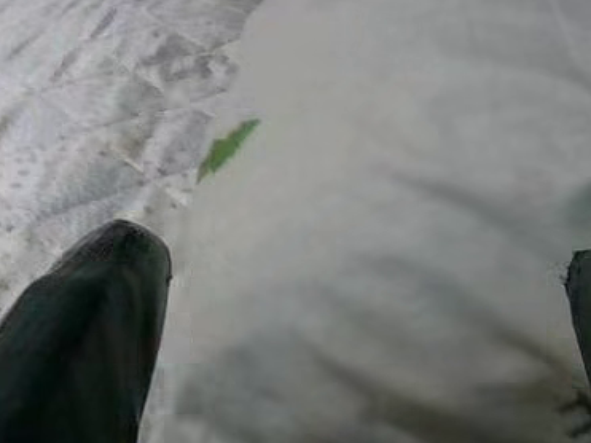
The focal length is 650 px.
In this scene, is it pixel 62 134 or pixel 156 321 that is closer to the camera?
pixel 156 321

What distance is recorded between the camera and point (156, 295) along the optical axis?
96mm

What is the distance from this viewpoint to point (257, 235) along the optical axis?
0.265 m

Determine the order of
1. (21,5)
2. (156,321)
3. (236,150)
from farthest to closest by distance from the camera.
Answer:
(21,5) → (236,150) → (156,321)

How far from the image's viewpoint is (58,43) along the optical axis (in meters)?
0.731

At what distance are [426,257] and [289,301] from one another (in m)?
0.054

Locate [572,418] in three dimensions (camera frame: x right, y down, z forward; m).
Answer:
(0.095, 0.067, 0.219)

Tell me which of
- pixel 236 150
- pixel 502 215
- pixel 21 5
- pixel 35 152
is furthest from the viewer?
pixel 21 5

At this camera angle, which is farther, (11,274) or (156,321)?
(11,274)

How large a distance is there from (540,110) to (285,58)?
0.161 meters

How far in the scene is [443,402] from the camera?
22.5 centimetres

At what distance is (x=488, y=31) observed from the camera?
0.276 meters

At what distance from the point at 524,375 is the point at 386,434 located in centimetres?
5.6

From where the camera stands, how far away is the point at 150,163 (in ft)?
1.716

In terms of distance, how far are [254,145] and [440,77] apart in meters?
0.095

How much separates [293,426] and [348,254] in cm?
7.0

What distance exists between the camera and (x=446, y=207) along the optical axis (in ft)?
0.743

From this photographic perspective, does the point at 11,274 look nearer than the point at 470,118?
No

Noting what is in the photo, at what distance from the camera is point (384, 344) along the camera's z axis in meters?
0.228

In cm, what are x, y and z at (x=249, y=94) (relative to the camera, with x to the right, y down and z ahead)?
(-2.5, -6.9, 36.0)

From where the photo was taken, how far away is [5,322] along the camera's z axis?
72mm

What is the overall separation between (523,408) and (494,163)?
85mm

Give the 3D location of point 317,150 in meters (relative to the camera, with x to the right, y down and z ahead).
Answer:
(0.010, -0.029, 0.274)
